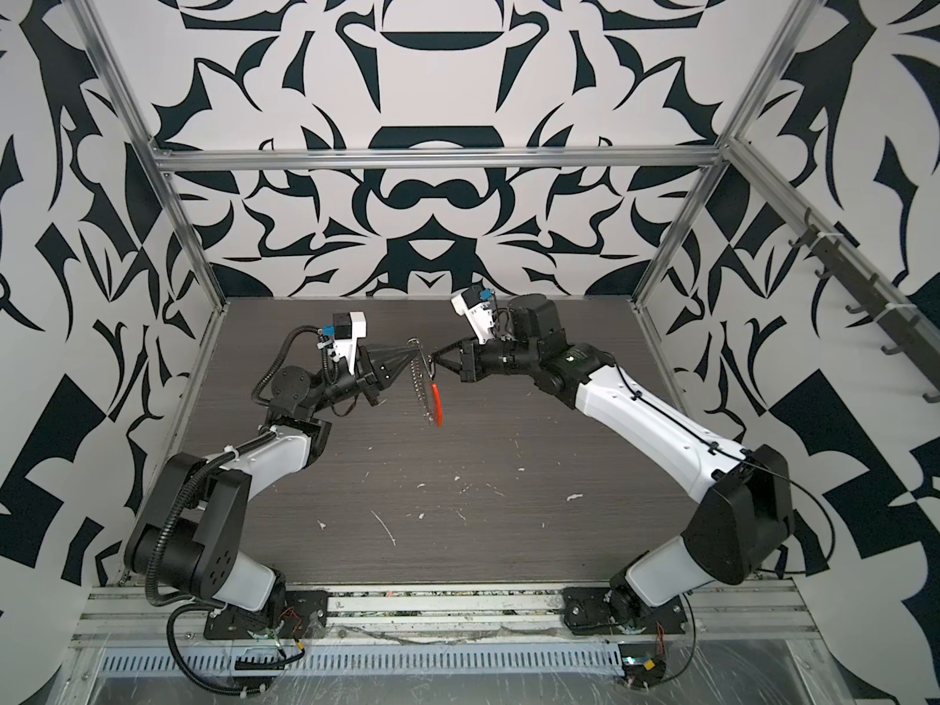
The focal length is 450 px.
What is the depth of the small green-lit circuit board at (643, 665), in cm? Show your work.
Actual size ≈ 7.1 cm
Endpoints: (621, 666), (665, 664)
Size in pixels = √((665 - 621)² + (666 - 664)²) = 44 px
Depth = focal length · actual size / size in pixels = 450 · 7.1 / 44 = 72.6 cm
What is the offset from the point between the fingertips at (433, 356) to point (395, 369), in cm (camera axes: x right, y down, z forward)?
-6.4, 1.9, -6.3
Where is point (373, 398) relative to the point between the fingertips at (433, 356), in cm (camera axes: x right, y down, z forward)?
-9.6, 6.1, -9.1
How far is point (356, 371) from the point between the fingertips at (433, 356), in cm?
16.1
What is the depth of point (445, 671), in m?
0.705
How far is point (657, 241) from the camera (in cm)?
115.8
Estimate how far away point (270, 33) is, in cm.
79.5
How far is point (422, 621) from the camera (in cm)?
75.1
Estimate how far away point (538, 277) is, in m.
1.252
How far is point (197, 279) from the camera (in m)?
1.187
